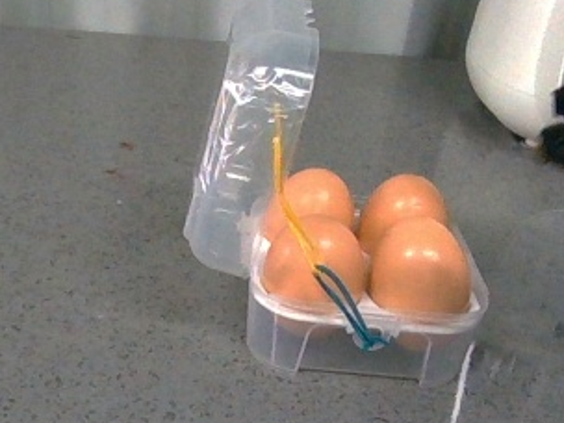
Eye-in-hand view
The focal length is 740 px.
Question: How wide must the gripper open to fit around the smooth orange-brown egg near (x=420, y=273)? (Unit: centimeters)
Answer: 3.8 cm

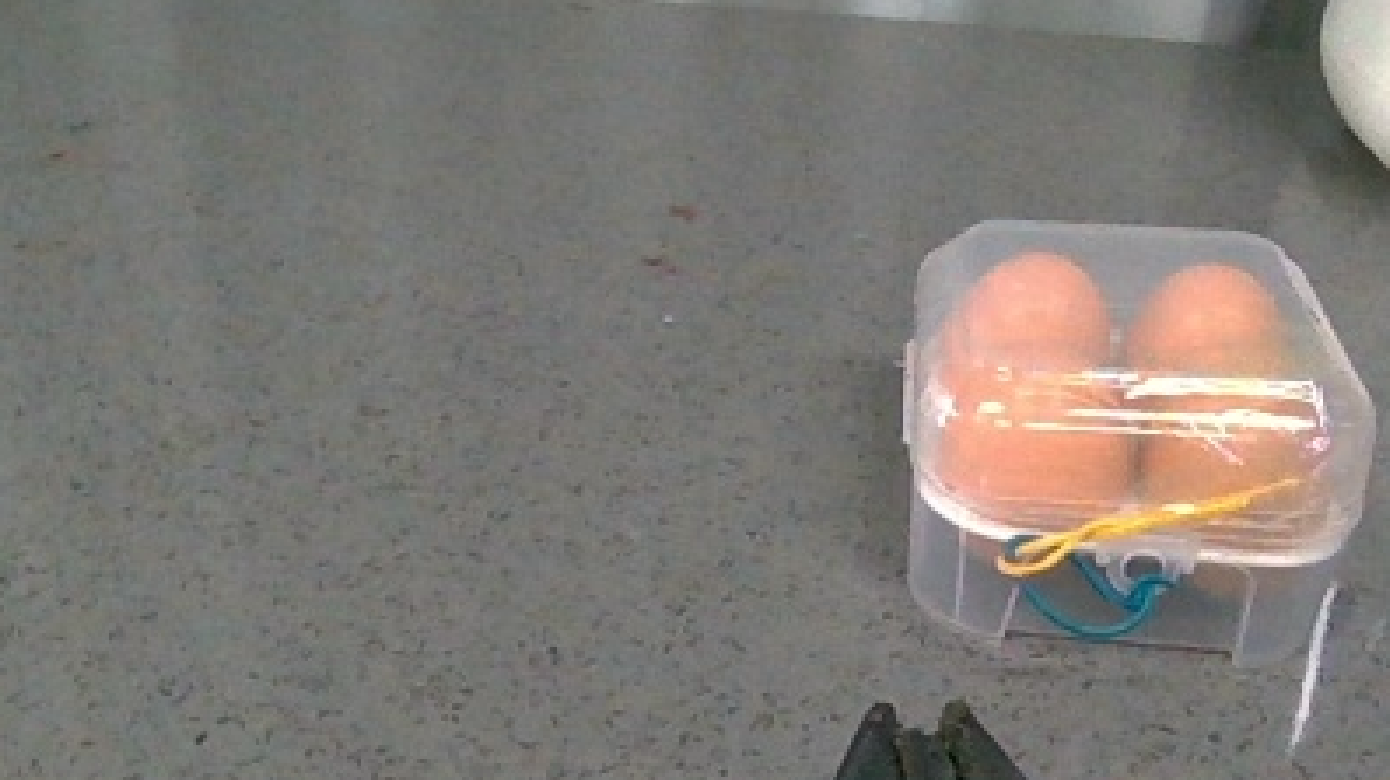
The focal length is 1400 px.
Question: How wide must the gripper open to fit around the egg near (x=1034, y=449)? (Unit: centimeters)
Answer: 4.2 cm

